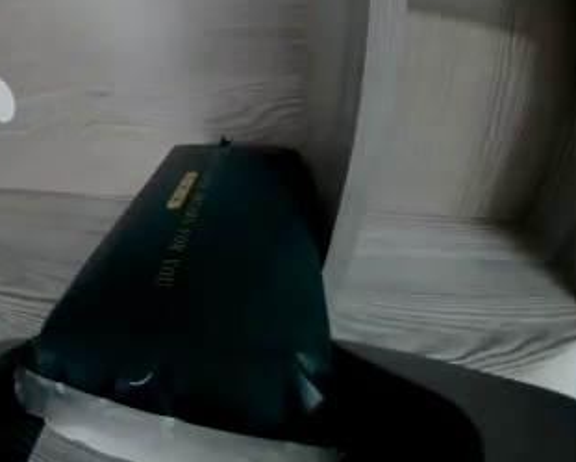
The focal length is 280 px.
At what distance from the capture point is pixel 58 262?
0.560 ft

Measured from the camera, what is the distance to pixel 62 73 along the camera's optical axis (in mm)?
162

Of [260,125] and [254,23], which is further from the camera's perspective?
[260,125]

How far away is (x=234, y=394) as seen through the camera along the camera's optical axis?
0.075 m

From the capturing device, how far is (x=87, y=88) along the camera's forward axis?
0.175m

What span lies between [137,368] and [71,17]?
25.2 cm

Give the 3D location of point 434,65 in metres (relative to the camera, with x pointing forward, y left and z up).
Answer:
(0.188, -0.114, 0.113)

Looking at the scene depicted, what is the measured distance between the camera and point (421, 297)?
20.6 cm

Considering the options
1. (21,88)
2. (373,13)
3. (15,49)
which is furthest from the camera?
(21,88)

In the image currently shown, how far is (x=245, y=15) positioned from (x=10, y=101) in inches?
9.66

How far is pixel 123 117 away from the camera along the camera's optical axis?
0.197 m

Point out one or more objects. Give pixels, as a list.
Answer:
- shelf divider (350, 4)

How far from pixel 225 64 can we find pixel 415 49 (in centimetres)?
13.8

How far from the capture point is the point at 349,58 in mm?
95

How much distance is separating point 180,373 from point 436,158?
24.3 cm

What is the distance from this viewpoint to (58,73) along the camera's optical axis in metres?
0.161

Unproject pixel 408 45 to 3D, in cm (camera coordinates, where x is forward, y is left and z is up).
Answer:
(17.6, -9.1, 12.2)

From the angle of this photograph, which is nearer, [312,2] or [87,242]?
[312,2]
